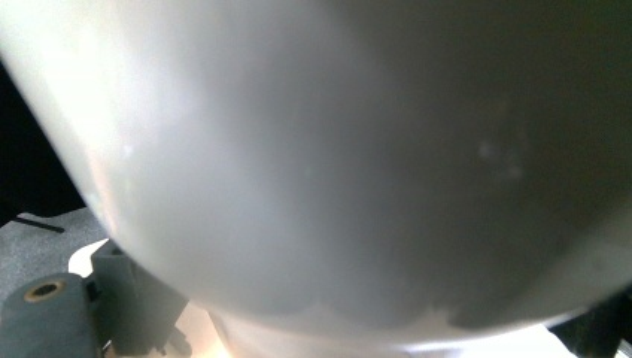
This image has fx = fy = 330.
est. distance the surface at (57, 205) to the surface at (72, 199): 0.07 m
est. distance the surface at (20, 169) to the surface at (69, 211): 0.26 m
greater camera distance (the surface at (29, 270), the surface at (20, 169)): The surface at (29, 270)
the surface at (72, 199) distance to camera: 1.30 m
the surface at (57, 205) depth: 1.30 m
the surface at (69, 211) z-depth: 1.34 m
